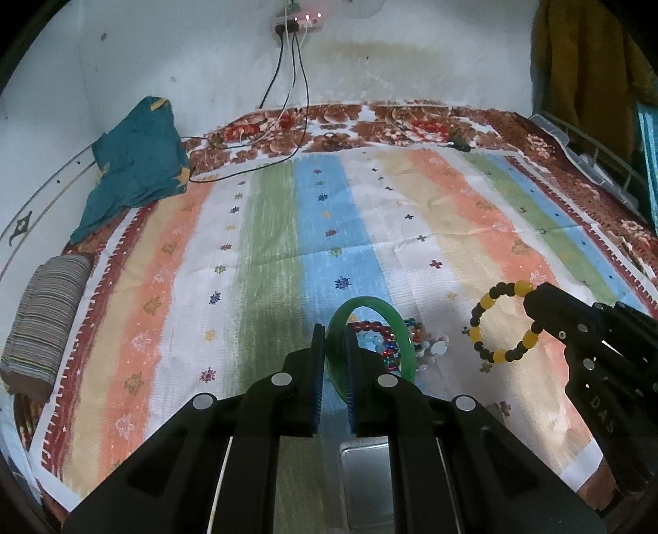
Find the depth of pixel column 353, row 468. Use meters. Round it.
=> 0.18m
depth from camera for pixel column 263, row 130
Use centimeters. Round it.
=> 79cm
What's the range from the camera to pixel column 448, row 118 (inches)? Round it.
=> 31in
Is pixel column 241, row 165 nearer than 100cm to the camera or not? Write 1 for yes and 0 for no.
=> 1
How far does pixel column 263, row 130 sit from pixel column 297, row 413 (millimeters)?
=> 944mm
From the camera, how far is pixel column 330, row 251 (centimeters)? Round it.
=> 40cm
